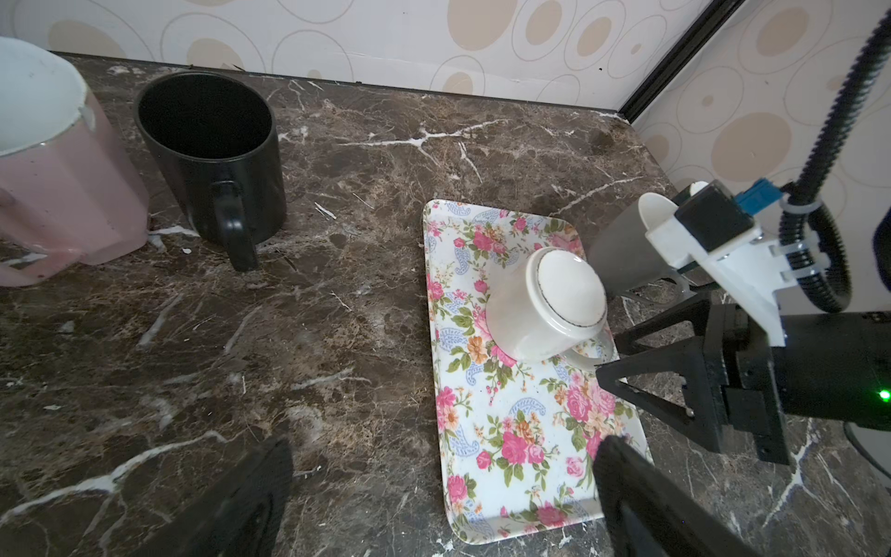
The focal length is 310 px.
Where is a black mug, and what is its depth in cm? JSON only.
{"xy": [205, 122], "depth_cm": 24.9}
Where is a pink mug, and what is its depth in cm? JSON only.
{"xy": [72, 190], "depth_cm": 17.5}
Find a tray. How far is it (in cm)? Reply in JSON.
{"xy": [527, 418], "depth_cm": 28.9}
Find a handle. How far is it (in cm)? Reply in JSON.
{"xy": [227, 200], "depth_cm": 20.6}
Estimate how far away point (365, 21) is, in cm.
40.0
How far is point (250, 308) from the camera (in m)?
0.257
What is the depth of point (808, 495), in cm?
36.5
